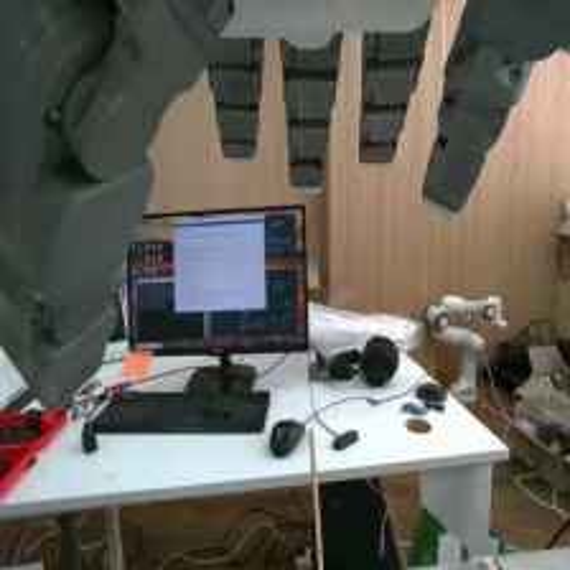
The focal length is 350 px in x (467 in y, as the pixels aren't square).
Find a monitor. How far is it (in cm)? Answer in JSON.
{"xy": [220, 281], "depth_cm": 101.4}
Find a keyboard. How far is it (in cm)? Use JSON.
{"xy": [181, 410], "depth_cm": 88.2}
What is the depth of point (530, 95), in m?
2.603
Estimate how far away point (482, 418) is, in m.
2.364
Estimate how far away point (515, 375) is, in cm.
259.2
